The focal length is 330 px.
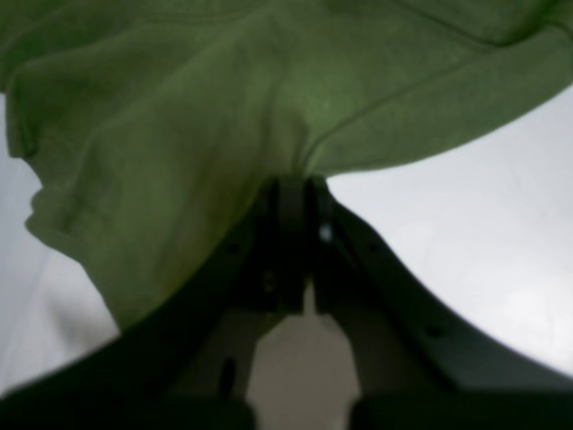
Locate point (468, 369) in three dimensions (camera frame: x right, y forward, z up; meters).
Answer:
(0.028, 0.048, -0.024)

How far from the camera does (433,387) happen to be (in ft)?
0.167

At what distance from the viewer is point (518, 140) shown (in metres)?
0.148

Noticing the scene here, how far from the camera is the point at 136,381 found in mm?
49

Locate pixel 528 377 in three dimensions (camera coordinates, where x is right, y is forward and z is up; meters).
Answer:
(0.036, 0.047, -0.024)

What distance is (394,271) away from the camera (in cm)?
7.1

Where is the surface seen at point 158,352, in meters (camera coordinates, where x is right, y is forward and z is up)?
(-0.021, 0.055, -0.023)

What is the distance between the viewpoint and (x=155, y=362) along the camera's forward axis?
0.053 metres

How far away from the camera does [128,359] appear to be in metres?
0.054

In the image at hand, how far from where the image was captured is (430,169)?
0.162m

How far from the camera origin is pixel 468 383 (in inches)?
1.81

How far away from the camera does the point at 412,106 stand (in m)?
0.140
